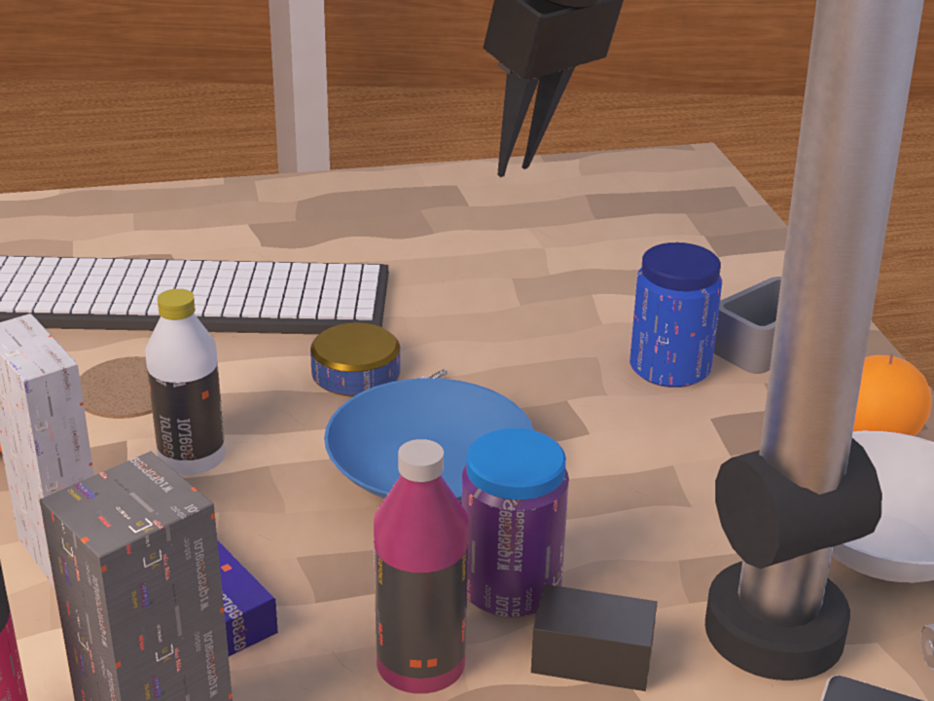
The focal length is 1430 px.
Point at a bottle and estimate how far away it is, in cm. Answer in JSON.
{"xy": [420, 575], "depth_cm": 96.2}
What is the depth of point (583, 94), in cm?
436.9
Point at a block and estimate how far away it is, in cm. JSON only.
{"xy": [593, 637], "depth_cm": 100.9}
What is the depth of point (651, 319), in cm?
133.2
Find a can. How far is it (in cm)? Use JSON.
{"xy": [354, 358], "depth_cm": 133.4}
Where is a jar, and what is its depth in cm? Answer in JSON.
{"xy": [675, 314], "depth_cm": 131.8}
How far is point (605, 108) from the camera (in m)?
4.278
